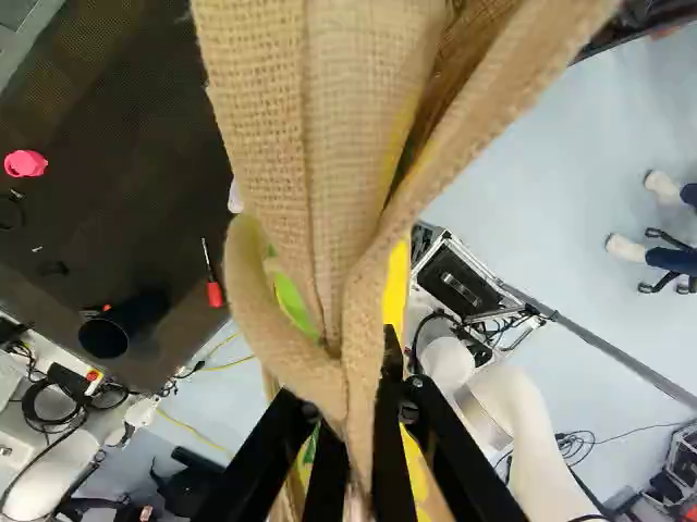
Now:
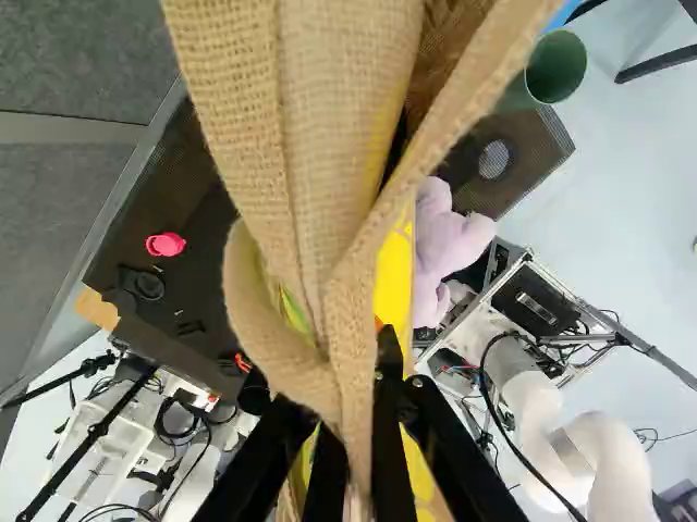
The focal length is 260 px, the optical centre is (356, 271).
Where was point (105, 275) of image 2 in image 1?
out of view
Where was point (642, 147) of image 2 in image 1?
[550, 149]
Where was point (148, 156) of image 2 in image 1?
[14, 68]
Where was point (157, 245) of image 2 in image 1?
[15, 164]
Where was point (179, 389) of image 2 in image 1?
[53, 365]
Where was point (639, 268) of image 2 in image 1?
[557, 263]
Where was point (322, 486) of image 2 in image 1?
on the gripper
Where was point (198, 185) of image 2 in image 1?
[65, 99]
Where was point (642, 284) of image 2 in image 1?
[561, 279]
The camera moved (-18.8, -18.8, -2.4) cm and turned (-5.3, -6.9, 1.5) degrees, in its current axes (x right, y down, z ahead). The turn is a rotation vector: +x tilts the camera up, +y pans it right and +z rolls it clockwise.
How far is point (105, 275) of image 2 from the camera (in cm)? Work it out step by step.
Match in image 1: out of view, so can't triangulate
Estimated depth ≈ 59.9 cm
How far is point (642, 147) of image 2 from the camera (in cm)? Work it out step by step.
Match in image 1: (550, 149)
Lens distortion: too large to triangulate
Estimated depth ≈ 111.4 cm
